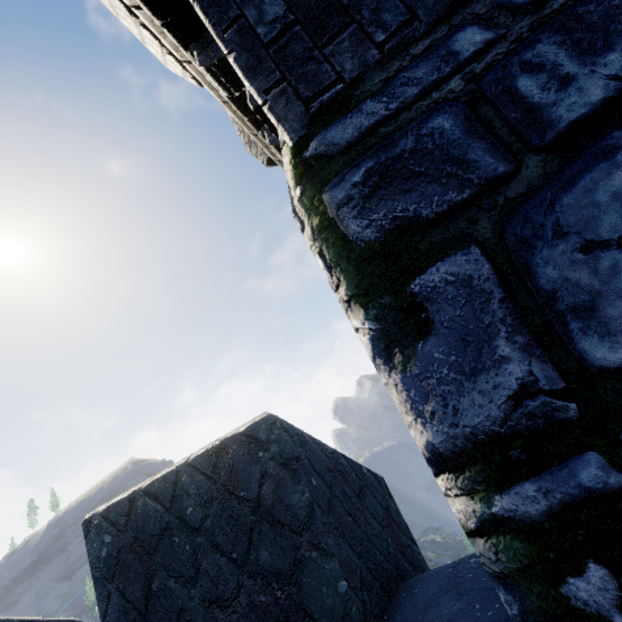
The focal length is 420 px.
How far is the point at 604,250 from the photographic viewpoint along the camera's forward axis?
1.18 m

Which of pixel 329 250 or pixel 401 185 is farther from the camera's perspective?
pixel 329 250

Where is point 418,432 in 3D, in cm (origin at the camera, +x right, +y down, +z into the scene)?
(33, 38, 135)

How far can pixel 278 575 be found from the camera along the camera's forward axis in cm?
188

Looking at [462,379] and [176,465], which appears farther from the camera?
[176,465]

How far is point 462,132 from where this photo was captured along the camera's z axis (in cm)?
139

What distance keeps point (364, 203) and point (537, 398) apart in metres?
0.81

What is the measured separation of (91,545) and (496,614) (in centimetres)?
200

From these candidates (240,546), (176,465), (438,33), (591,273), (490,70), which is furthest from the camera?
(176,465)

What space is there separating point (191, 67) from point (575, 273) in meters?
3.31

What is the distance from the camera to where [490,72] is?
139cm

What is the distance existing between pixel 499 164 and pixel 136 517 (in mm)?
2329

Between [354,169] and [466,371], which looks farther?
[354,169]

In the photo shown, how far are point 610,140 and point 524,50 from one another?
1.38 feet

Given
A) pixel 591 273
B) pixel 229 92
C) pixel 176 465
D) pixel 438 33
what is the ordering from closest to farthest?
pixel 591 273 < pixel 438 33 < pixel 176 465 < pixel 229 92

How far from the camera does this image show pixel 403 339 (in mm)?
1359

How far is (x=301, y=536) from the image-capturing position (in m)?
1.87

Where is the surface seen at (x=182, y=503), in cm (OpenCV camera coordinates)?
(-64, 95, 212)

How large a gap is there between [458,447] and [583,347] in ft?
1.42

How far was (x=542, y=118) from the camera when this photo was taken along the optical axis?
1.30 metres

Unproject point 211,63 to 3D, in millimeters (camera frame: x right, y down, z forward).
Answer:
(-658, -1632, 2647)

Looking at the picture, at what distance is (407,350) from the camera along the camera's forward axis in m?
1.35

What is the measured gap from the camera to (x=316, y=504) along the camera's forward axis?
1.93 meters
